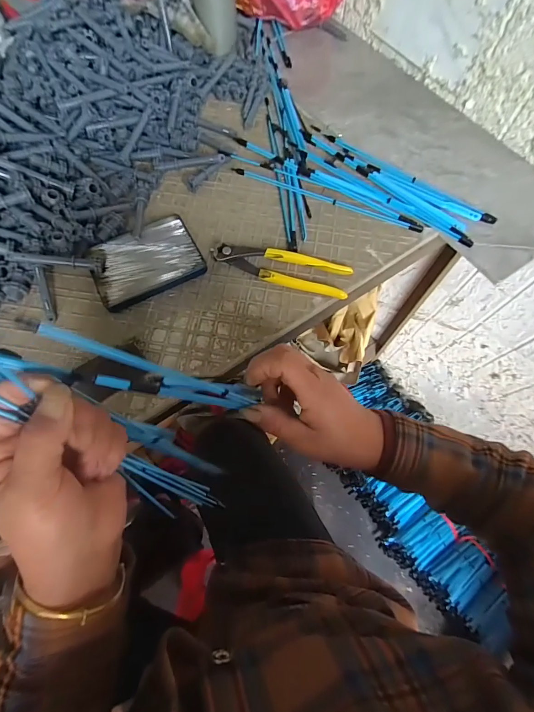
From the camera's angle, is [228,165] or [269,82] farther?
[269,82]

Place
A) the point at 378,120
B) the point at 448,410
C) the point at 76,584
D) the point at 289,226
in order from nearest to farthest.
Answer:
the point at 76,584, the point at 289,226, the point at 378,120, the point at 448,410

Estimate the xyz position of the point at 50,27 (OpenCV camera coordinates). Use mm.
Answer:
(-298, -453, 480)

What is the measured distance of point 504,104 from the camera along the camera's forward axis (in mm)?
486

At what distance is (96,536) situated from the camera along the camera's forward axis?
0.687 ft

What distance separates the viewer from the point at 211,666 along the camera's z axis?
227mm

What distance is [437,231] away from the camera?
17.96 inches

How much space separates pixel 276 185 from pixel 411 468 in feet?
1.302

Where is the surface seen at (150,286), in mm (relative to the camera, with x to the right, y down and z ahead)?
(-141, -84, 420)

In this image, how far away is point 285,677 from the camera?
0.211 meters

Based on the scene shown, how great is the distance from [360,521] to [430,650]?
0.881 m

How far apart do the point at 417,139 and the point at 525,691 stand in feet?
1.988

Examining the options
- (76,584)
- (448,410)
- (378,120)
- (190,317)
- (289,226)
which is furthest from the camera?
(448,410)

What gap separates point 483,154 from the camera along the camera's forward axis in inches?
19.94

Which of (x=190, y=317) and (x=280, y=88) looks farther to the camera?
(x=280, y=88)

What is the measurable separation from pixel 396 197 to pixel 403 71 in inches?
11.51

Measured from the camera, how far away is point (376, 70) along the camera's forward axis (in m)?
0.590

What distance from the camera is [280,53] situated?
0.579 meters

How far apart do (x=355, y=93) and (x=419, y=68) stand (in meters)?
0.107

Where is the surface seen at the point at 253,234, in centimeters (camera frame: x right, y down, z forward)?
(-1.8, -15.9, 45.3)

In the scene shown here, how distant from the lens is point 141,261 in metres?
0.431

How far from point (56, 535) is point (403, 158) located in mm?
583
